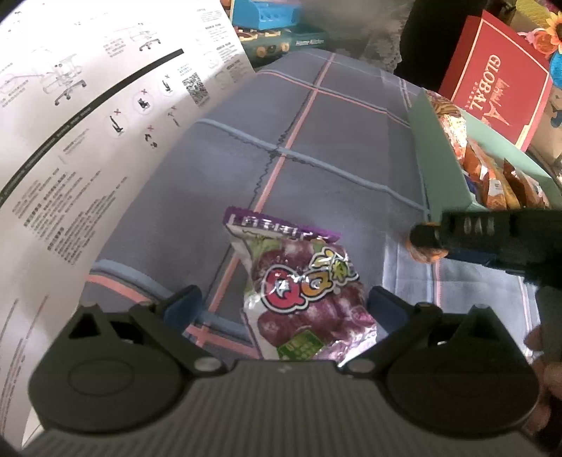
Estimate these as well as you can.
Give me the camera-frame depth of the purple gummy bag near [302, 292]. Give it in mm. 121 mm
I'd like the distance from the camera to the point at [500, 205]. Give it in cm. 24.3 cm
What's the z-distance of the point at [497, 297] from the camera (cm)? 18.9 cm
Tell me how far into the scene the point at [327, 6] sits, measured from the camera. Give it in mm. 744 mm
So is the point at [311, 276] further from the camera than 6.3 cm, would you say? yes
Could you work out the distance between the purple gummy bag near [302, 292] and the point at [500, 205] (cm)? 29.6 cm
